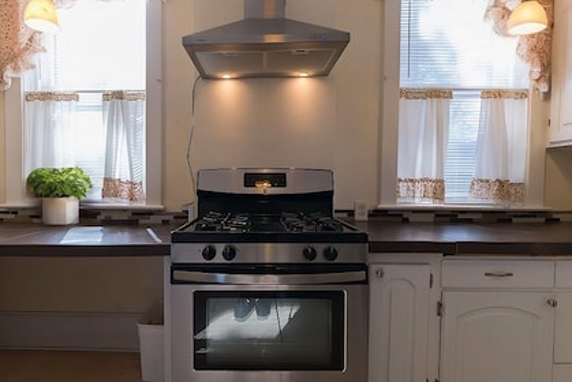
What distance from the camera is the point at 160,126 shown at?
2.70m

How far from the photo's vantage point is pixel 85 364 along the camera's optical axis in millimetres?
2605

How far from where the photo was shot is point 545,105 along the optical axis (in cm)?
278

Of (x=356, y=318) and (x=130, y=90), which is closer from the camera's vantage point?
(x=356, y=318)

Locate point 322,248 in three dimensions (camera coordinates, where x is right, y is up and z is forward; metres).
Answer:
(0.14, -0.23, 1.79)

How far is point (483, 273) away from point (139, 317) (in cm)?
200

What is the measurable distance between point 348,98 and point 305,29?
803 millimetres

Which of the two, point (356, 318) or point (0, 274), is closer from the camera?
point (356, 318)

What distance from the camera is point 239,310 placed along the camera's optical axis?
177 centimetres

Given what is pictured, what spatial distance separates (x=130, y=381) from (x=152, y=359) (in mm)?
189

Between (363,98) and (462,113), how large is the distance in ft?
1.96

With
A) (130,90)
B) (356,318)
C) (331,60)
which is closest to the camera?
(356,318)

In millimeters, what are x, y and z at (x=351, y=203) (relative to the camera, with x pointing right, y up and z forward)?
(399, -81, 2776)

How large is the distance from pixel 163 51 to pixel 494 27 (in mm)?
1985

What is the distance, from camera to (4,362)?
2.59m

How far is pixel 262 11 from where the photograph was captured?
2271mm

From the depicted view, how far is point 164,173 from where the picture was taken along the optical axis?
2.74 metres

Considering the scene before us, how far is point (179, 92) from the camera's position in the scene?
8.98 feet

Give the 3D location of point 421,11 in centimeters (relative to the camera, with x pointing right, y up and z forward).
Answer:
(80, 107, 273)

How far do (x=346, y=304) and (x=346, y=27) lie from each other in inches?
67.6

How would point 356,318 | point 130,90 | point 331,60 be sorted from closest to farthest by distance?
point 356,318
point 331,60
point 130,90

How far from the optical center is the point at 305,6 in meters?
2.43

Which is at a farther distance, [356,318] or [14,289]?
[14,289]
